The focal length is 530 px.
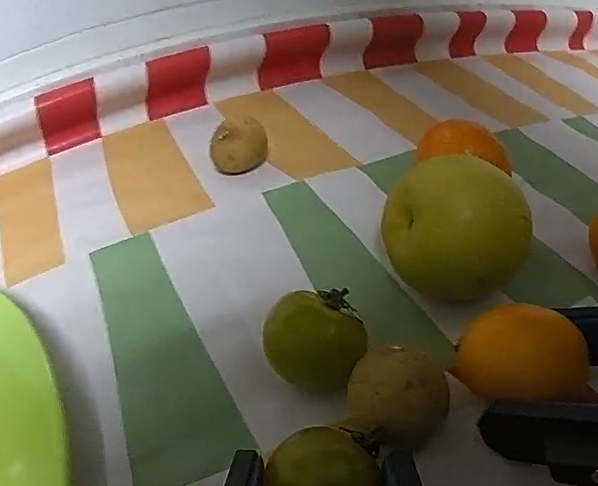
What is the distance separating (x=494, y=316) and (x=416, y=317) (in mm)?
39

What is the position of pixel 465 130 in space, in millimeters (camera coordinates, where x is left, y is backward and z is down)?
(-65, -198, -46)

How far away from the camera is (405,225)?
16.0 cm

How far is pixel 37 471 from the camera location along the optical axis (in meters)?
0.11

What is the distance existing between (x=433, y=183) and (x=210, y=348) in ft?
0.28

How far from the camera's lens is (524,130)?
0.914 feet

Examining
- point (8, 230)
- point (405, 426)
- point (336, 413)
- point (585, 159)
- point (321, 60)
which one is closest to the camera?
point (405, 426)

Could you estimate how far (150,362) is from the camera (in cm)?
15.9

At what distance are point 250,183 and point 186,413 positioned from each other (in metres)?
0.12

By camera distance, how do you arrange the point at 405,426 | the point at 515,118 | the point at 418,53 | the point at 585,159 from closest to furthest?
the point at 405,426 < the point at 585,159 < the point at 515,118 < the point at 418,53

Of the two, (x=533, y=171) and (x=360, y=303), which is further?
(x=533, y=171)

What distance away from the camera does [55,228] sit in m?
0.22

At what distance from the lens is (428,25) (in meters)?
0.34

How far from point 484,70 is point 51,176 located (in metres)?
0.29

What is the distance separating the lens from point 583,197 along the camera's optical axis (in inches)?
8.89

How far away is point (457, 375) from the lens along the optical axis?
13.5cm

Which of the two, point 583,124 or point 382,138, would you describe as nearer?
point 382,138

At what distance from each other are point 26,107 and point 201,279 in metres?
0.16

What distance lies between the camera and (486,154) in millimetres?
193

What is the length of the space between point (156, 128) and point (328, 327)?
19.8 centimetres

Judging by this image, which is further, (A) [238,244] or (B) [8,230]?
(B) [8,230]

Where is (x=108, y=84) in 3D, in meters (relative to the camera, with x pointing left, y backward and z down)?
(0.105, -0.269, -0.091)

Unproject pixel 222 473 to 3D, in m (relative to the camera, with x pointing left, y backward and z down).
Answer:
(0.021, -0.128, 0.060)
